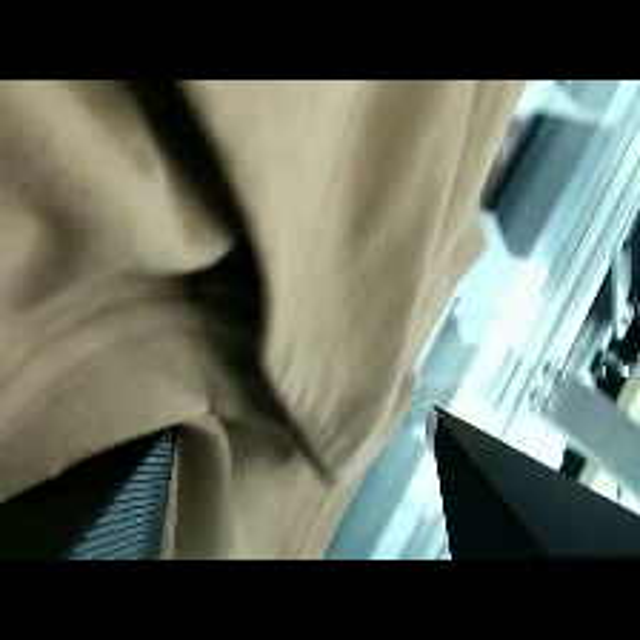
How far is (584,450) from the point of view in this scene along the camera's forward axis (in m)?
0.420

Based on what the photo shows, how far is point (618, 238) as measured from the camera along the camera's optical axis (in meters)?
0.467

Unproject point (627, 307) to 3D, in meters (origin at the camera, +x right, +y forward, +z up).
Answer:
(0.266, 0.556, 0.019)

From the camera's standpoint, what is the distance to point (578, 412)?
1.413 ft

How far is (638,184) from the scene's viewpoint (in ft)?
1.524

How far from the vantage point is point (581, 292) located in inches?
17.89

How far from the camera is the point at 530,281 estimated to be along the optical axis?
39.3cm

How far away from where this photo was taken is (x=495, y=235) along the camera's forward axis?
0.351m

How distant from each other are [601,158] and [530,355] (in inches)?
4.96

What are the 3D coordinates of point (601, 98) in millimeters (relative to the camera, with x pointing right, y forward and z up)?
(170, 386, 131)

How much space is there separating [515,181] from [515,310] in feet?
0.251

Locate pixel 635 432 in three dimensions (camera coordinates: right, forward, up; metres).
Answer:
(0.205, 0.417, -0.062)

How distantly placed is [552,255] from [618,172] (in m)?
0.087

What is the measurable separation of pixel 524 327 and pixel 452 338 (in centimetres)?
8.0

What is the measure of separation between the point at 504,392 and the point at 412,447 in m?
0.095

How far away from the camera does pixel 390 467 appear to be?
34.6cm

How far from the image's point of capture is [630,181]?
45.7cm

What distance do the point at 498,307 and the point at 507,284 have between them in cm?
1.3
